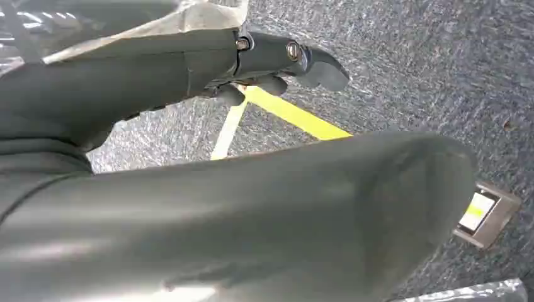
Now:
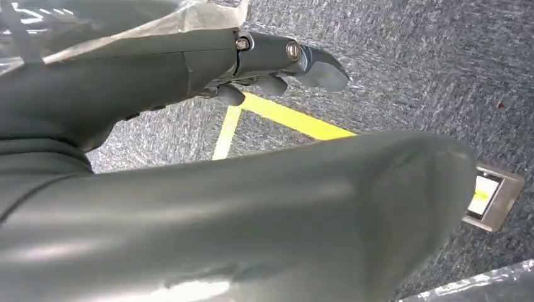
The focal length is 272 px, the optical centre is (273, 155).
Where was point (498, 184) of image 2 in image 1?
[494, 202]
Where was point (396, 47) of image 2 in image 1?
[408, 55]
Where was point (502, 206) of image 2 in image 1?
[496, 224]
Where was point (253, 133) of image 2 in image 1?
[257, 127]
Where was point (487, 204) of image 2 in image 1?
[480, 220]
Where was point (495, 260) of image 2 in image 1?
[481, 276]
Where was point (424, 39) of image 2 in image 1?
[437, 49]
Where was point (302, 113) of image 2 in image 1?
[307, 112]
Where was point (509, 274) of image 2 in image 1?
[494, 290]
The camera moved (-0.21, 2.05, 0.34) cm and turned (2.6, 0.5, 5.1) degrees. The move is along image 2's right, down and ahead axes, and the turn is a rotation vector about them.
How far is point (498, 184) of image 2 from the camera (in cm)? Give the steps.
Same point in image 1: (494, 202)
Lens distortion: small
Corrected for the turn = (494, 202) rotated by (-2.6, -0.5, -5.1) degrees = (496, 195)
Shift in y = 195 − 184 = 11 px
Pixels from centre = 195 − 155 = 40 px
Depth = (focal length × move down − pixels from centre × move ahead) / shift = (272 × 2.05 − 40 × 0.34) / 11 = (557.6 − 13.6) / 11 = 544 / 11 = 49.5 cm
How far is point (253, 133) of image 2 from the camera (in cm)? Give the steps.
Same point in image 1: (257, 127)
Lens distortion: small
Corrected for the turn = (257, 127) rotated by (-2.6, -0.5, -5.1) degrees = (253, 141)
Shift in y = 141 − 133 = 8 px, too small to triangulate
Depth ≈ 73.1 cm
